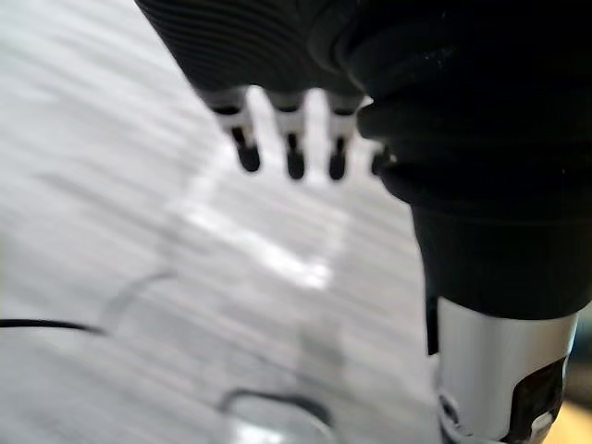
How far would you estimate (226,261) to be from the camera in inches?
22.54

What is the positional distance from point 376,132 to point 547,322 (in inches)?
2.11

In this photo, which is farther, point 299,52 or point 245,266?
point 245,266

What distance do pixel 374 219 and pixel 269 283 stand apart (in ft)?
1.030

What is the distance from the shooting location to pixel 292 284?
0.567 m

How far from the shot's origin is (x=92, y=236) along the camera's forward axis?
54.6 cm

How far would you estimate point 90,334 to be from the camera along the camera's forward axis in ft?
1.484

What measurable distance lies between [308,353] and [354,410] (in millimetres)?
114

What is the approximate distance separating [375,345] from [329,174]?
17.59 inches

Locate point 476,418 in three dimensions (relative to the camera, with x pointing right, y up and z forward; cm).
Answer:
(4.9, -5.2, 7.8)

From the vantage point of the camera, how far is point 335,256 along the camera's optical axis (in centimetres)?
61.8

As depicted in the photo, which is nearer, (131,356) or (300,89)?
(300,89)

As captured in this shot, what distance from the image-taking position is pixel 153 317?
1.605ft

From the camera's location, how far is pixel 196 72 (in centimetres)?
8.2

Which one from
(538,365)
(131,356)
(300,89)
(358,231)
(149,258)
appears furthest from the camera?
(358,231)

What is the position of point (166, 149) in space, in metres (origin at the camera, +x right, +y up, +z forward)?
(-0.344, 0.209, 0.696)

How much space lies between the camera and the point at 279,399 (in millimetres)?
452

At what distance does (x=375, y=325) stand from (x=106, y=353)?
46.7 centimetres

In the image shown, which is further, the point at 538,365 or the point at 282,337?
the point at 282,337

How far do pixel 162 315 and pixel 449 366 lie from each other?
1.712ft

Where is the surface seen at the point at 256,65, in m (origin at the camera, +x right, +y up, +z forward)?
(-0.013, 0.047, 0.077)

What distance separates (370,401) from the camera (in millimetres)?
470

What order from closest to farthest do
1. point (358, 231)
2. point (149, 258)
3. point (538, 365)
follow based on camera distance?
point (538, 365), point (149, 258), point (358, 231)
